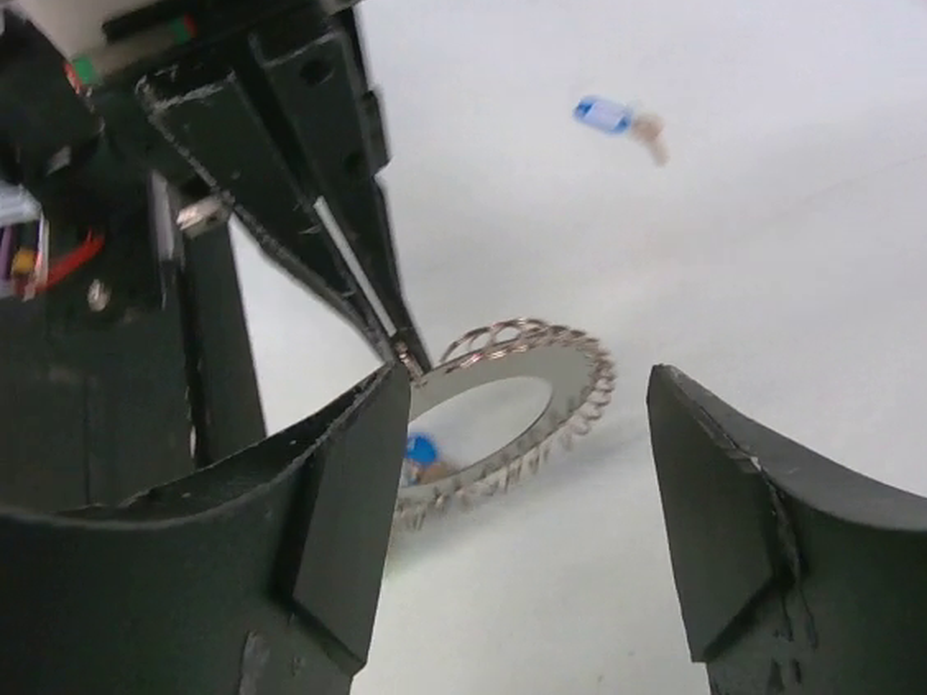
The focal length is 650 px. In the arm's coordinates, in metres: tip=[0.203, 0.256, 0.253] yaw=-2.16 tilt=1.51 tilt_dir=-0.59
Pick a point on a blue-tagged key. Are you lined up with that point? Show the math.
Blue-tagged key: at (608, 115)
Going straight down, the gripper lands at: (522, 593)
Error right in the picture ≈ 0.069 m
Error up in the picture ≈ 0.378 m
Picture right, in the arm's axes = (cos(yaw), sin(yaw)) = (cos(-2.16), sin(-2.16)) = (-0.556, -0.831)
Picture up, in the arm's axes = (-sin(yaw), cos(yaw)) = (0.831, -0.556)
Move = error right × picture right + error up × picture up = 0.069 × (-0.556, -0.831) + 0.378 × (0.831, -0.556) = (0.276, -0.268) m
New position = tip + move = (0.203, 0.256) + (0.276, -0.268) = (0.479, -0.012) m
Distance to move = √(0.276² + (-0.268)²) = 0.385 m
Lined up (within 0.02 m)? 0.385 ≥ 0.02, so no
